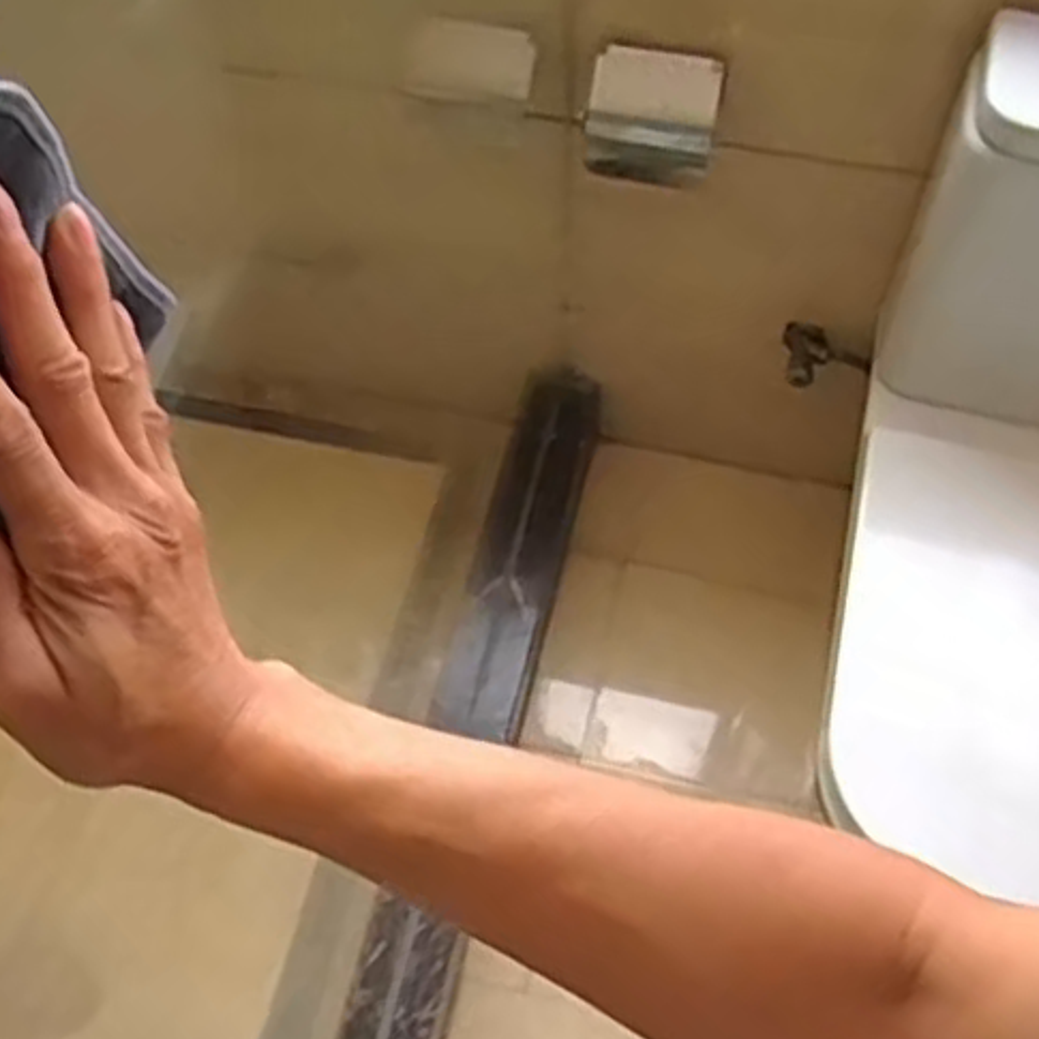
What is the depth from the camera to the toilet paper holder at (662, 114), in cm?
122.1
